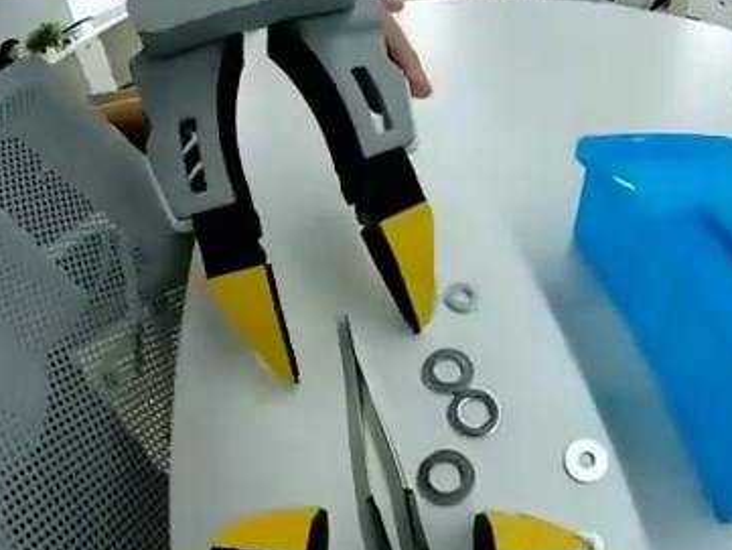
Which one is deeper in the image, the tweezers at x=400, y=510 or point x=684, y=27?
point x=684, y=27
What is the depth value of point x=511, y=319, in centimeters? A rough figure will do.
17 cm
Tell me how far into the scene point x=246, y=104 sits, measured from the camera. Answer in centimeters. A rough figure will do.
38 cm
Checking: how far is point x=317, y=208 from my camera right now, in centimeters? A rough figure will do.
24 cm
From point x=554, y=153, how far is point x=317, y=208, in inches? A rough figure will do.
6 in
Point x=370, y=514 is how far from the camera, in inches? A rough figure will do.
5 in
